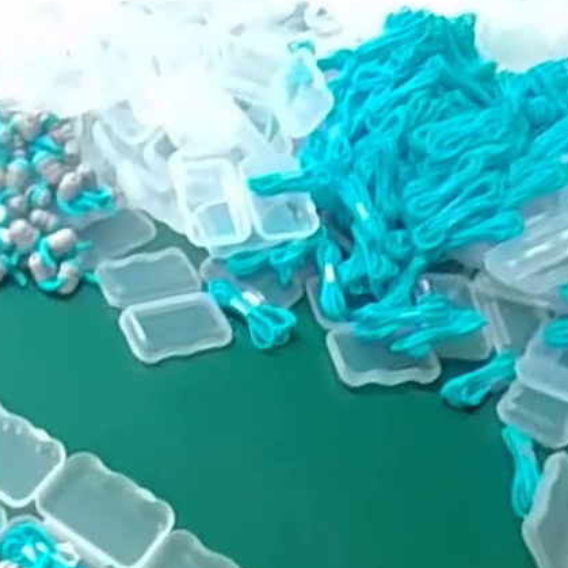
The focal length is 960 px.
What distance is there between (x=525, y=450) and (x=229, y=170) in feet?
0.709

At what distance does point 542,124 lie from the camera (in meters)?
0.602

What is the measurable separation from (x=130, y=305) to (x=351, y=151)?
0.539 ft

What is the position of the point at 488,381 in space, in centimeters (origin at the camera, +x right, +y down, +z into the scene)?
(10.4, 4.9, 52.8)

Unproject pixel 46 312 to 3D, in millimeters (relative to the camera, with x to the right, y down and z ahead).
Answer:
(-131, 16, 520)

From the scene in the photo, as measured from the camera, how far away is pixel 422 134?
0.568 m

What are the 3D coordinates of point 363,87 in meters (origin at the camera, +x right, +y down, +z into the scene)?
(0.048, -0.122, 0.598)

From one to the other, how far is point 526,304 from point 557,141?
0.102 m

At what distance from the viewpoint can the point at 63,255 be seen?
1.677 ft

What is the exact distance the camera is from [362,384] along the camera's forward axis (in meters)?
0.518

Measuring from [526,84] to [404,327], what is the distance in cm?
19.0

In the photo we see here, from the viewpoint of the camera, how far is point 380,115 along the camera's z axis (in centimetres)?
58.0

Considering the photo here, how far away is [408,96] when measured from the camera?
0.574 m

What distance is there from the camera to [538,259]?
1.727 feet

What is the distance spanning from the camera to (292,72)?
2.036ft

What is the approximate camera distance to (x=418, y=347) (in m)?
0.523

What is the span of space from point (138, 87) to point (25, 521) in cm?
29.9

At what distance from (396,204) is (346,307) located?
0.226 ft
